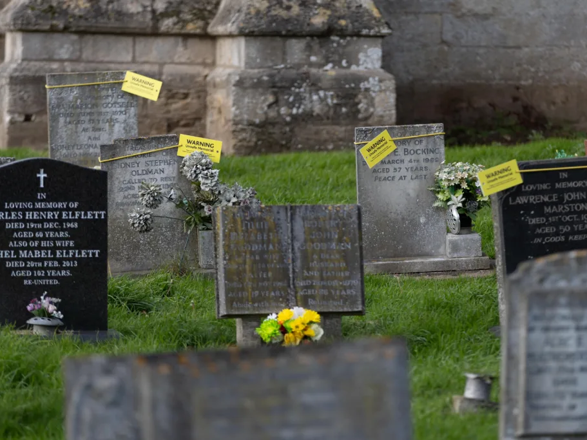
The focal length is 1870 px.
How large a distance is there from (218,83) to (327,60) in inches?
50.4

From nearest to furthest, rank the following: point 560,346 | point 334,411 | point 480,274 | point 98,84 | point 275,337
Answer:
1. point 334,411
2. point 560,346
3. point 275,337
4. point 480,274
5. point 98,84

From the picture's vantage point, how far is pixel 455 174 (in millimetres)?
13662

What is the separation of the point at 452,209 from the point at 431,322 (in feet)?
10.6

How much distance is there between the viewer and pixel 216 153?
13810 mm

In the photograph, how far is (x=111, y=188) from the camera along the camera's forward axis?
13494mm

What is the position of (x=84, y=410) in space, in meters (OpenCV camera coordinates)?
(-0.62, 0.57, 5.55)

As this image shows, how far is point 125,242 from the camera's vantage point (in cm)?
1365

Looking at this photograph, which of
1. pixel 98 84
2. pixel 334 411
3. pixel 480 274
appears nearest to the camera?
pixel 334 411

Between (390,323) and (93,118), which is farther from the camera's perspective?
(93,118)

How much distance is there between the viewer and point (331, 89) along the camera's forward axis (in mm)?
19922

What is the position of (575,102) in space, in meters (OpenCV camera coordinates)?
(3.53, -1.48, 23.34)

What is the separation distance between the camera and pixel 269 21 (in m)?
19.5

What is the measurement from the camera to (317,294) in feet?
33.4

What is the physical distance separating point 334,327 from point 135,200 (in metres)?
3.51

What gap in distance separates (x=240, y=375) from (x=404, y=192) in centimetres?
914

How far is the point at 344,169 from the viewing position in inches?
709

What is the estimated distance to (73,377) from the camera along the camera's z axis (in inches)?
216

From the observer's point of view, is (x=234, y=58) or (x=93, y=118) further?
(x=234, y=58)

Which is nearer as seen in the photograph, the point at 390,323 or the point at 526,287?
the point at 526,287

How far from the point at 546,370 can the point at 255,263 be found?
3702 millimetres

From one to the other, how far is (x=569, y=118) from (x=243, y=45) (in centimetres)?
541

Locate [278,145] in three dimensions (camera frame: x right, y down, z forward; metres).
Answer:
(-0.16, -0.80, 20.14)
